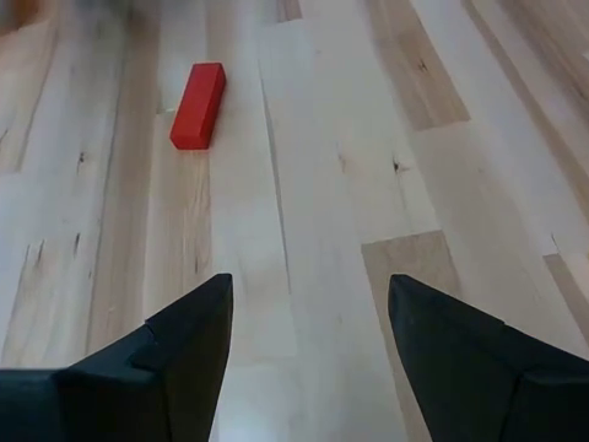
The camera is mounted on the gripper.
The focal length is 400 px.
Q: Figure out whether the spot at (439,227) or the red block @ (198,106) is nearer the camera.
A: the spot at (439,227)
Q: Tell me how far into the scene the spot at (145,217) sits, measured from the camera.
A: It's roughly 0.259 m from the lens.
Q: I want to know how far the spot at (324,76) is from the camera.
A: It's about 0.302 m away.
